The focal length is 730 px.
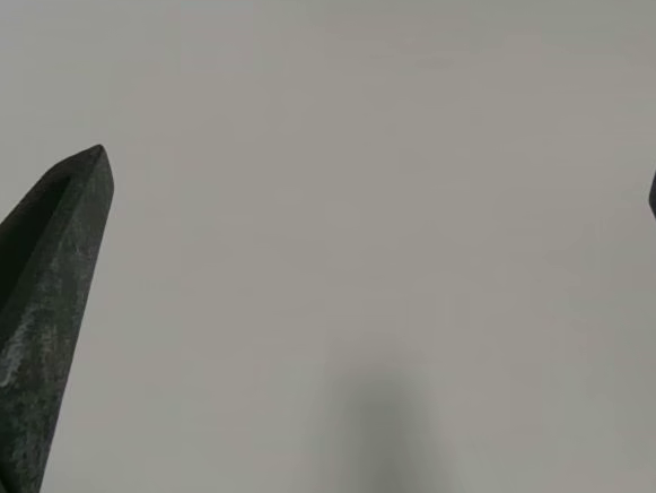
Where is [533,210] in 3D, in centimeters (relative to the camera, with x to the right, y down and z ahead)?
(7.2, -1.3, 25.3)

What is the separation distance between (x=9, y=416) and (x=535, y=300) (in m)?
0.176

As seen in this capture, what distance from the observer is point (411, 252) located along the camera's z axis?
24.1 cm

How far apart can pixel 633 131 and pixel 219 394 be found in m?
0.188

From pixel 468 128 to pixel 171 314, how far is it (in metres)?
0.137

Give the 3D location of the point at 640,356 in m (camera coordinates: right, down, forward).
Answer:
(0.090, 0.031, 0.212)

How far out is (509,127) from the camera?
28.5cm

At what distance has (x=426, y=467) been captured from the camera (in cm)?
19.0

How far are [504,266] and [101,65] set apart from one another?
7.99 inches

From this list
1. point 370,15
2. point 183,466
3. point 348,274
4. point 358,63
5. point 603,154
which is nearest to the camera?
point 183,466

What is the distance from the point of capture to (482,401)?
20.3 centimetres

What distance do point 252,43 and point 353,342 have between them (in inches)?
6.84

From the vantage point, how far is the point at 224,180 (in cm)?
26.8

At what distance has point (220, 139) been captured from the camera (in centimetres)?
28.5

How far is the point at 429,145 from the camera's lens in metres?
0.279

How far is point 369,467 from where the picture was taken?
0.191 m

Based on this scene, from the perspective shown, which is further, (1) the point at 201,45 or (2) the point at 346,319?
(1) the point at 201,45

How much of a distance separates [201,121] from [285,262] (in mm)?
86

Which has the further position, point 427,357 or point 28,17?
point 28,17

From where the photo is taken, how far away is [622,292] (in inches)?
8.94

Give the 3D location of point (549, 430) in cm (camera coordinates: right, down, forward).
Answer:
(5.9, 4.8, 19.6)

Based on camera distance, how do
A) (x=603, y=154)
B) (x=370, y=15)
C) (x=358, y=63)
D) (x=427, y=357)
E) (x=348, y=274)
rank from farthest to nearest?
1. (x=370, y=15)
2. (x=358, y=63)
3. (x=603, y=154)
4. (x=348, y=274)
5. (x=427, y=357)

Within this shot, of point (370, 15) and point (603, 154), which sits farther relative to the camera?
point (370, 15)
